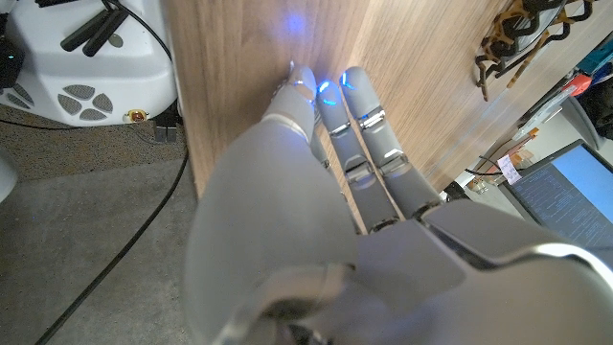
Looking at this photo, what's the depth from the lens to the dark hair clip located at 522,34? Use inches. about 7.6 inches
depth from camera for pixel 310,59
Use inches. about 5.4 inches
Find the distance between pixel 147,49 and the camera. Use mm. about 537 millimeters
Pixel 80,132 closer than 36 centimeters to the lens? no
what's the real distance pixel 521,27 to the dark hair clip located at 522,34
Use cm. about 0.6 centimeters
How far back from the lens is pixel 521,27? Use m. about 0.193 meters
